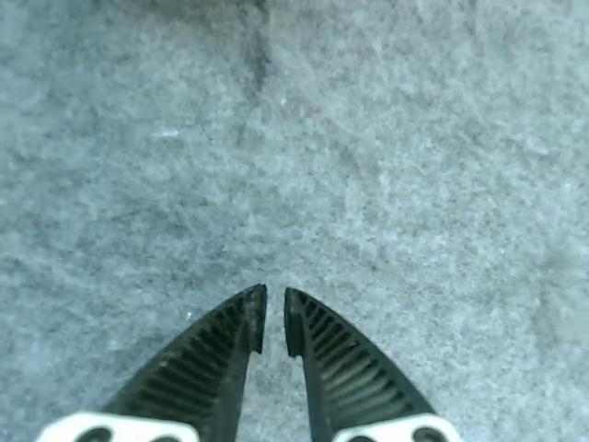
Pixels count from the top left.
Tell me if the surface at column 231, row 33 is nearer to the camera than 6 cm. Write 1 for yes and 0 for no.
0
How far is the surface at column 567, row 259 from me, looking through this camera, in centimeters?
14.7
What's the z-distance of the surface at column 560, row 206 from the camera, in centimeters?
14.8
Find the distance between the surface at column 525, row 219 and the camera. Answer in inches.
5.7
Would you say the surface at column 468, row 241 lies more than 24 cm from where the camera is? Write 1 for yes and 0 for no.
0
